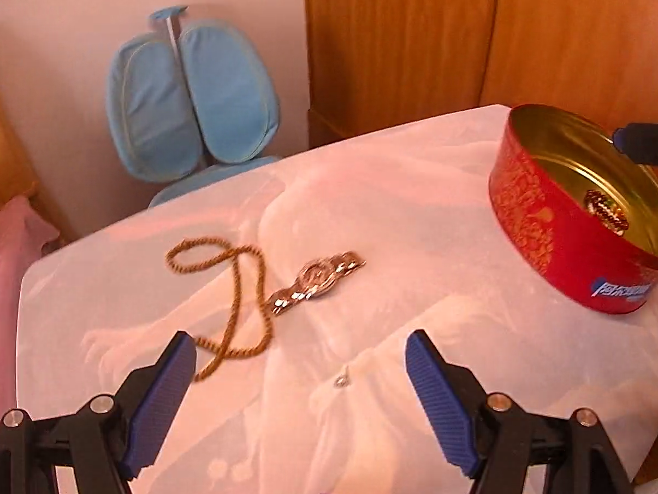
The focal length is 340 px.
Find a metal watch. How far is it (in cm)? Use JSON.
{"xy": [315, 283], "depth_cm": 26.4}
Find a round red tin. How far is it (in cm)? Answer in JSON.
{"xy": [570, 242], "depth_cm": 21.6}
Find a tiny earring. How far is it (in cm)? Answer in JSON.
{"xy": [342, 381], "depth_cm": 22.0}
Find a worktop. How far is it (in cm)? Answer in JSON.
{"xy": [412, 198], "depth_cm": 33.5}
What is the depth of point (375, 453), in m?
0.18
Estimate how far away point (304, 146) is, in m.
1.44
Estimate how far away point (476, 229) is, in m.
0.30
